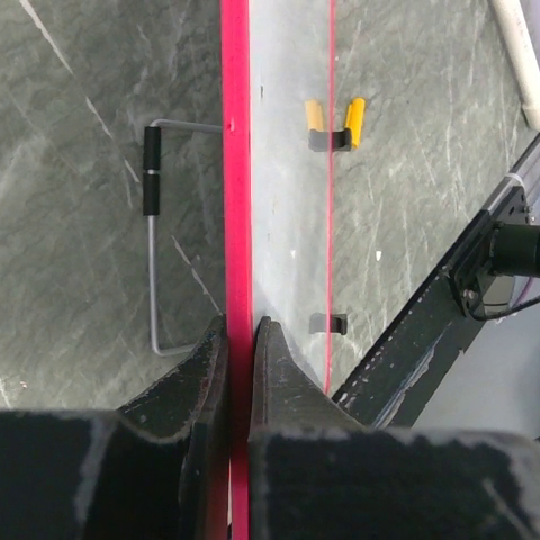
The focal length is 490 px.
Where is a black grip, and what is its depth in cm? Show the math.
Pixel: (153, 132)
Edges: (151, 126), (151, 215)
Size in the image = 215 - 126 = 89 px
Real size ≈ 5.5 cm
Distance = focal length × real size / size in the image = 490 × 5.5 / 89 = 30.3 cm
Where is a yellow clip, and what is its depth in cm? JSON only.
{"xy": [356, 109], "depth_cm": 41.4}
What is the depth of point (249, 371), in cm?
9.9
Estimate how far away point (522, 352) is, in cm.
72.3
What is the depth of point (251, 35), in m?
0.117
